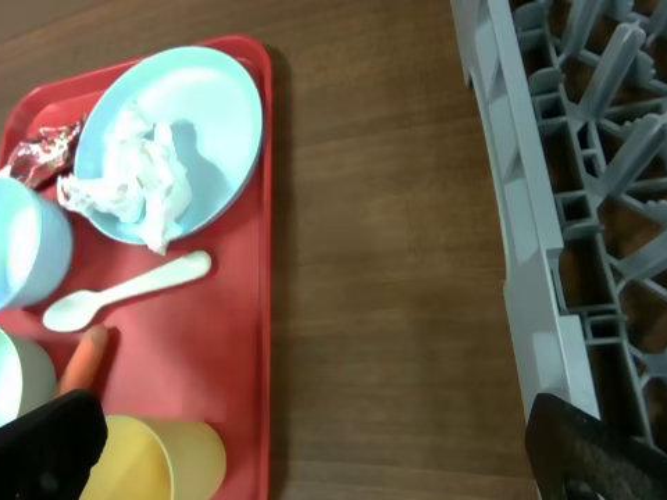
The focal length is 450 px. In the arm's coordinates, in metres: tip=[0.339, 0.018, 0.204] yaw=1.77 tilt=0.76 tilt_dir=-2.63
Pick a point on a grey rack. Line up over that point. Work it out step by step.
Grey rack: at (623, 209)
Where the gripper would land: (404, 393)
Error right in the picture ≈ 0.139 m
Error up in the picture ≈ 0.110 m
Picture right, in the arm's axes = (cos(yaw), sin(yaw)) = (cos(1.77), sin(1.77)) = (-0.198, 0.980)
Picture up, in the arm's axes = (-sin(yaw), cos(yaw)) = (-0.980, -0.198)
Move = error right × picture right + error up × picture up = 0.139 × (-0.198, 0.980) + 0.110 × (-0.980, -0.198) = (-0.135, 0.114) m
New position = tip + move = (0.339, 0.018) + (-0.135, 0.114) = (0.204, 0.132) m
Distance to move = √((-0.135)² + 0.114²) = 0.177 m
Lined up to begin with (within 0.02 m)? 0.177 ≥ 0.02, so no
